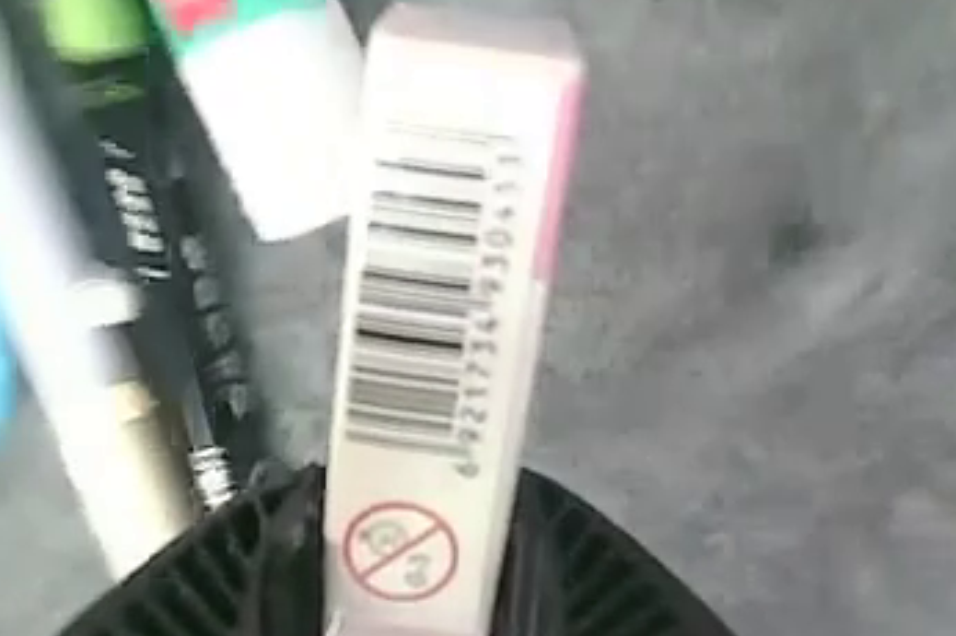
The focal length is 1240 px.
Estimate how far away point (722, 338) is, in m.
0.17
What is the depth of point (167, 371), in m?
0.16
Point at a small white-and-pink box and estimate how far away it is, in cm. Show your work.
Location: (443, 341)
Opposite edges: (341, 338), (538, 364)
Apparent size = √((538 − 341)² + (364 − 338)²) = 199 px
True size ≈ 1.7 cm
Depth = focal length × true size / apparent size = 1240 × 1.7 / 199 = 10.6 cm
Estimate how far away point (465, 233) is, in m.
0.10
